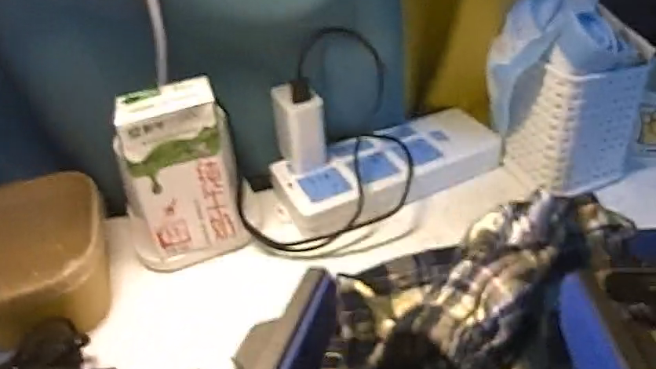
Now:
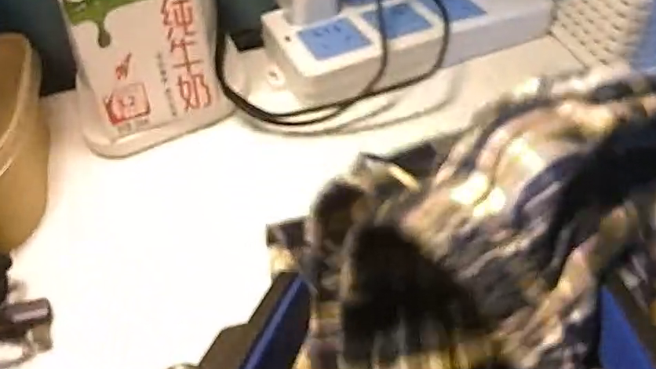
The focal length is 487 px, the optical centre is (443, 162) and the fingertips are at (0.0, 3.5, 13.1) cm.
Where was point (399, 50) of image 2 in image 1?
[373, 193]
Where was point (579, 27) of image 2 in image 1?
[522, 158]
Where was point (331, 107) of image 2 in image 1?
[324, 238]
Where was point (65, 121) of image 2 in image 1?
[121, 241]
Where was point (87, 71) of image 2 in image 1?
[143, 209]
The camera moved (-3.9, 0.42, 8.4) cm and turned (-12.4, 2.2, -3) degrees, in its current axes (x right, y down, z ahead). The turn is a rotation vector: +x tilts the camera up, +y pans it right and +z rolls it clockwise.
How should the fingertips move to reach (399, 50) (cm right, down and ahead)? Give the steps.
Match in image 1: (373, 193)
Lens distortion: small
Without the rotation = (373, 193) rotated by (12.4, -2.2, 3) degrees = (354, 83)
Disparity in x = 354 - 399 = -45 px
Pixels from centre = 354 - 443 = -89 px
Depth = (focal length * move right - pixels from centre * move ahead) / disparity = (487 * (-3.9) - (-89) * 8.4) / (-45) = (-1899.3 - (-747.6)) / (-45) = -1151.7 / (-45) = 25.6 cm
Right of the camera = (x - centre x) * depth / focal length = (399 - 443) * 25.6 / 487 = -2.3 cm
Down from the camera = (y - centre y) * depth / focal length = (50 - 162) * 25.6 / 487 = -5.9 cm
From the fingertips = (right, down, depth) - fingertips = (-2.3, -5.9, 25.6) - (0.0, 3.5, 13.1) = (-2.3, -9.4, 12.5) cm
Between the fingers? no
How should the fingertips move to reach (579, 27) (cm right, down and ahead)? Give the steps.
Match in image 1: (522, 158)
Lens distortion: too large to triangulate
Depth by eye ~ 31.3 cm
Right of the camera ~ 9.3 cm
Down from the camera ~ -9.2 cm
From the fingertips = (right, down, depth) - fingertips = (9.3, -9.2, 31.3) - (0.0, 3.5, 13.1) = (9.3, -12.7, 18.2) cm
Between the fingers? no
